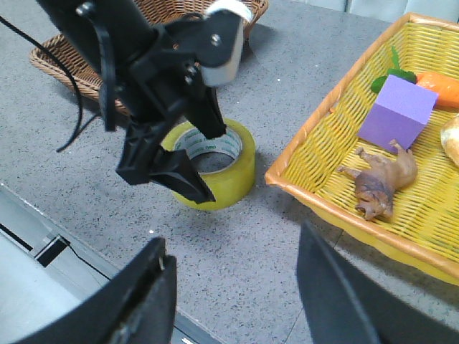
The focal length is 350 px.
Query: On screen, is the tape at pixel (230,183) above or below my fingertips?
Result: Above
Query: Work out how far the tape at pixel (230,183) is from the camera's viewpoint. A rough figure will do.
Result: 38 centimeters
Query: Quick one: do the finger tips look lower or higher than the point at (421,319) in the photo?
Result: Higher
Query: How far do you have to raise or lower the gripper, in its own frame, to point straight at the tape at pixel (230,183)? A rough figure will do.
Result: 8 centimeters down
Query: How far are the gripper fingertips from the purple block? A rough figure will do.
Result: 35 centimeters
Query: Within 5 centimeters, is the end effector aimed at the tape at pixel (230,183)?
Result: No
